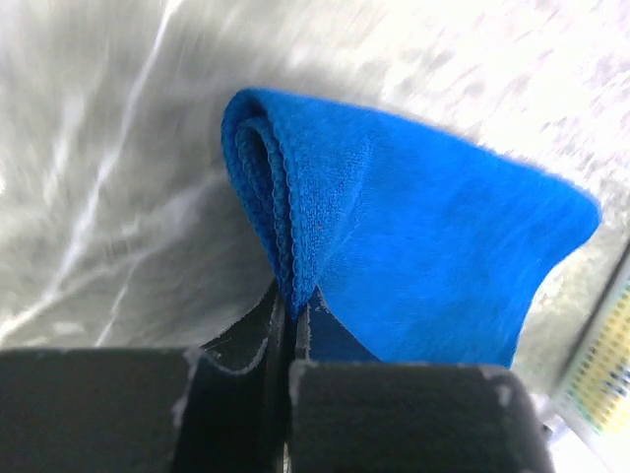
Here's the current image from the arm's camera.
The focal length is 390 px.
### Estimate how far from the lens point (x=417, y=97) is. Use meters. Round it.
0.17 meters, roughly.

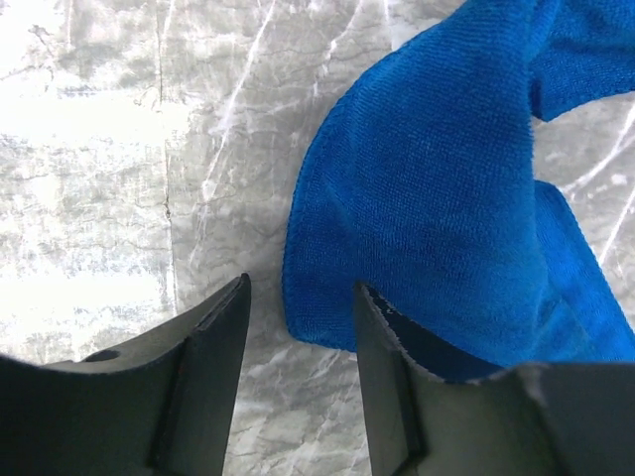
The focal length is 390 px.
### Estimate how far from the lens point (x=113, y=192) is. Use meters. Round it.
0.14 meters, roughly.

